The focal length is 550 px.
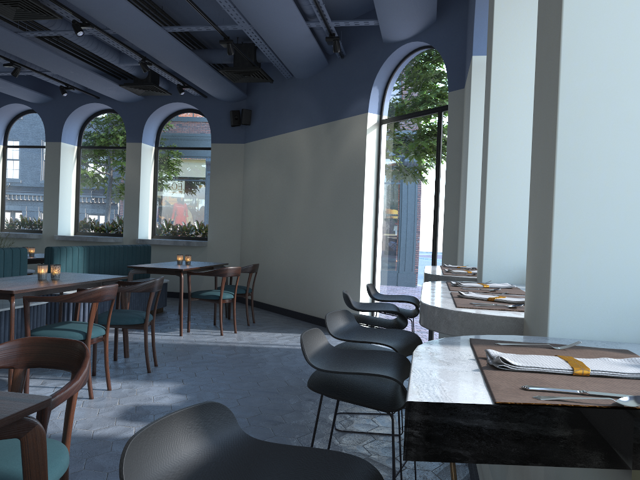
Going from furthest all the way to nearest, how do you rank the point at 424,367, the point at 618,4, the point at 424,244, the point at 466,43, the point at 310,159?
the point at 310,159, the point at 424,244, the point at 466,43, the point at 618,4, the point at 424,367

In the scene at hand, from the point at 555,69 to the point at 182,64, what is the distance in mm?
6747

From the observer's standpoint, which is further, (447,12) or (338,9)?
(338,9)

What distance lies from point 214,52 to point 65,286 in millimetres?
4674

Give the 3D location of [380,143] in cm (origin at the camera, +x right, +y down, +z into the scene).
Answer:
(73, -117, 670)

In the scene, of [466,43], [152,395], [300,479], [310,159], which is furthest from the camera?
[310,159]

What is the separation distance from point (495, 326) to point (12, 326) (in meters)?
3.32

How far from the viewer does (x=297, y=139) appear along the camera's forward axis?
793cm

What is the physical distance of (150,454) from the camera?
102 centimetres

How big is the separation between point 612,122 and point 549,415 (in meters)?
0.70

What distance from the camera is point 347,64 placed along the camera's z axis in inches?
275

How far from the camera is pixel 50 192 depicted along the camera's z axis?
397 inches

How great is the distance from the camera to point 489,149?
2862 mm

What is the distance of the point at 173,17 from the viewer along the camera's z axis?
279 inches

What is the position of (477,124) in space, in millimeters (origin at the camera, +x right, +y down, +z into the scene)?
(1257, -918, 4414)

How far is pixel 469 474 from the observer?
113 inches

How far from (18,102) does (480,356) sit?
36.8 feet

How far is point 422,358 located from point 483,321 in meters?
0.70

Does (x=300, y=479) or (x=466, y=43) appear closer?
(x=300, y=479)

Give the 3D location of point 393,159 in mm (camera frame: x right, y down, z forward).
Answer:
(864, -945, 6523)

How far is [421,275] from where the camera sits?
240 inches

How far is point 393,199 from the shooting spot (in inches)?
256

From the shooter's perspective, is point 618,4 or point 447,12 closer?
point 618,4
